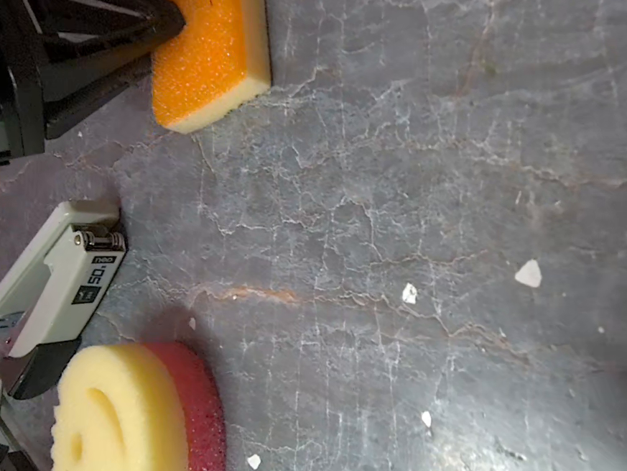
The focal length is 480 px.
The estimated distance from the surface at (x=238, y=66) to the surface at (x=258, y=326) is 114 mm.
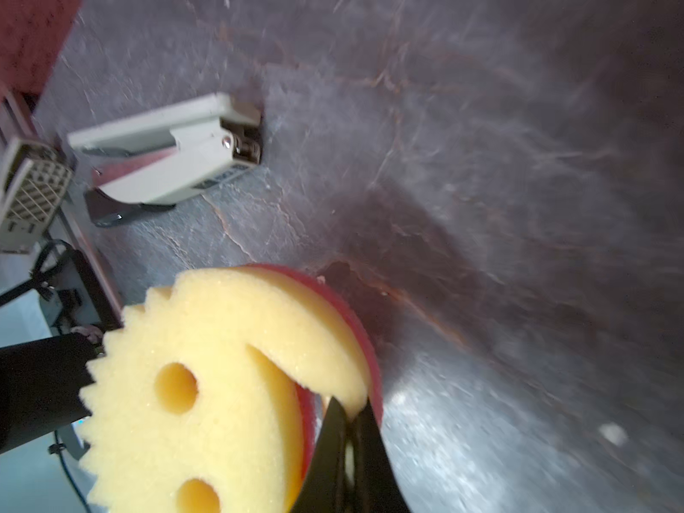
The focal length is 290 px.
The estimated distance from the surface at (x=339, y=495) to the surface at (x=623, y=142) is 156 mm.
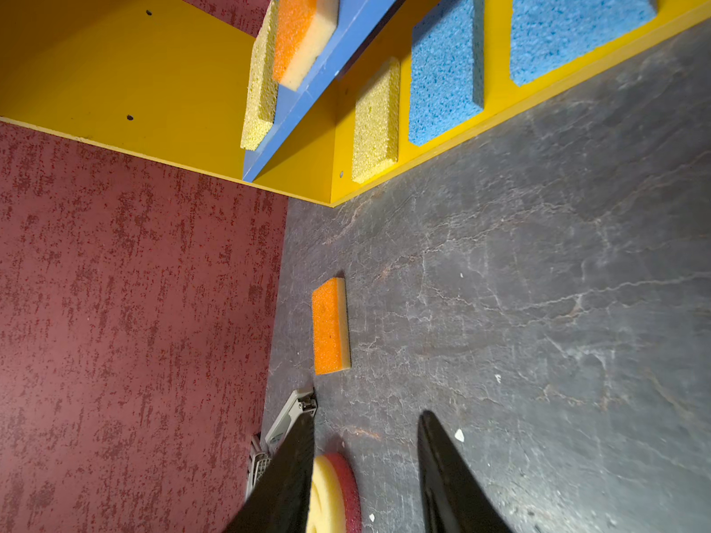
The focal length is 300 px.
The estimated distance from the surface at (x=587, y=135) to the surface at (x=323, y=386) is 407 mm.
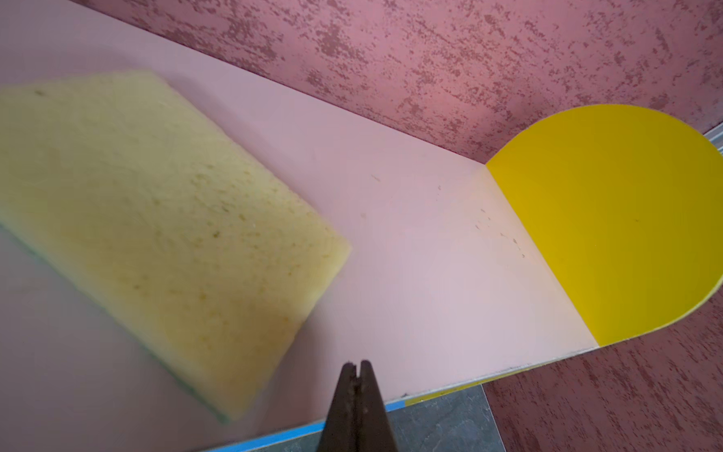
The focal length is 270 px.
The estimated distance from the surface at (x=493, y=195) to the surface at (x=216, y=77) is 269 mm.
